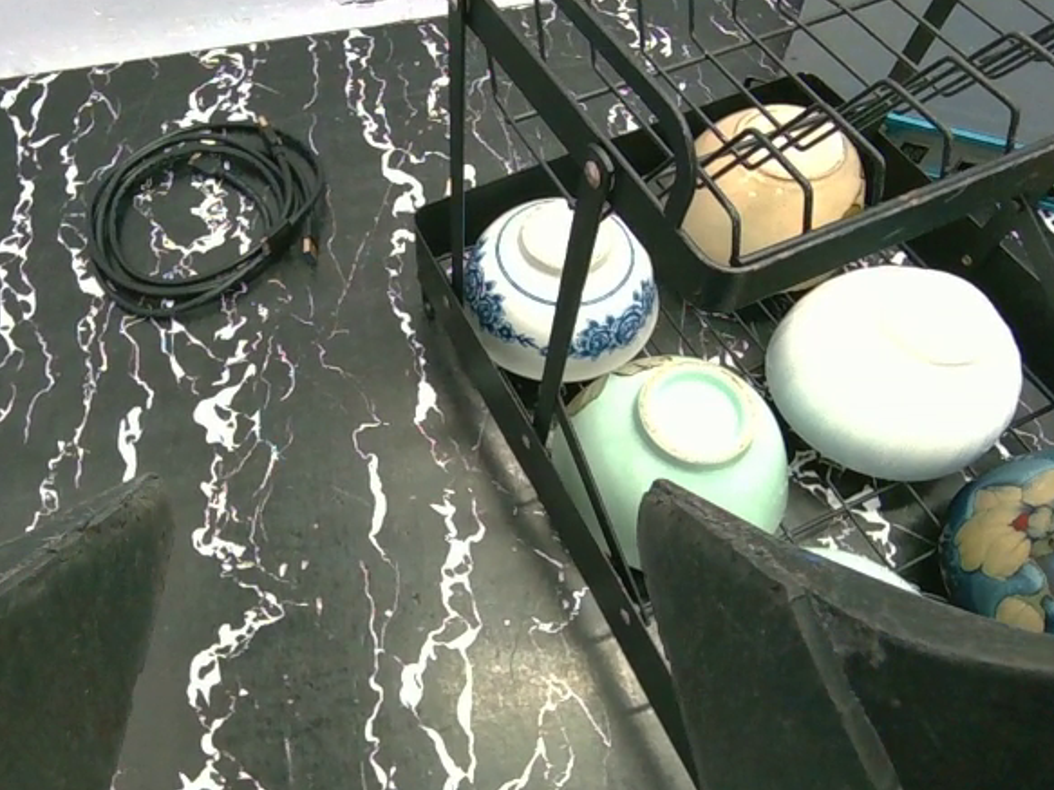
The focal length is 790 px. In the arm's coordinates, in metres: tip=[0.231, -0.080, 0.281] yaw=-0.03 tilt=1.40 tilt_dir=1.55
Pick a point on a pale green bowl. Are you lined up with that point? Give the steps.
Pale green bowl: pixel (671, 418)
Spot straight below the gripper: (436, 710)
Error right in the image: about 0.111 m
Error up in the image: about 0.113 m
Image right, in the arm's axes = (cos(yaw), sin(yaw)) = (cos(-0.03), sin(-0.03)) = (1.000, -0.030)
Image up, in the arm's axes = (-sin(yaw), cos(yaw)) = (0.030, 1.000)
Move = error right * image right + error up * image up = 0.111 * (1.000, -0.030) + 0.113 * (0.030, 1.000) = (0.114, 0.110) m
New position = tip + move = (0.231, -0.080) + (0.114, 0.110) = (0.345, 0.030) m
Length of the move = sqrt(0.114^2 + 0.110^2) = 0.158 m
Lined up (within 0.02 m)? 0.158 >= 0.02, so no
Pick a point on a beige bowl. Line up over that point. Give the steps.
Beige bowl: pixel (763, 188)
Spot straight below the gripper: (436, 710)
Error right in the image: about 0.182 m
Error up in the image: about 0.254 m
Image right, in the arm's axes = (cos(yaw), sin(yaw)) = (cos(-0.03), sin(-0.03)) = (1.000, -0.030)
Image up, in the arm's axes = (-sin(yaw), cos(yaw)) = (0.030, 1.000)
Move = error right * image right + error up * image up = 0.182 * (1.000, -0.030) + 0.254 * (0.030, 1.000) = (0.190, 0.249) m
New position = tip + move = (0.231, -0.080) + (0.190, 0.249) = (0.421, 0.169) m
Length of the move = sqrt(0.190^2 + 0.249^2) = 0.313 m
Lined up before moving (within 0.02 m)? 0.313 >= 0.02, so no
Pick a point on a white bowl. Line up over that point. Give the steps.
White bowl: pixel (890, 355)
Spot straight below the gripper: (436, 710)
Error right in the image: about 0.218 m
Error up in the image: about 0.144 m
Image right, in the arm's axes = (cos(yaw), sin(yaw)) = (cos(-0.03), sin(-0.03)) = (1.000, -0.030)
Image up, in the arm's axes = (-sin(yaw), cos(yaw)) = (0.030, 1.000)
Move = error right * image right + error up * image up = 0.218 * (1.000, -0.030) + 0.144 * (0.030, 1.000) = (0.222, 0.137) m
New position = tip + move = (0.231, -0.080) + (0.222, 0.137) = (0.453, 0.057) m
Length of the move = sqrt(0.222^2 + 0.137^2) = 0.261 m
Lined up before moving (within 0.02 m)? 0.261 >= 0.02, so no
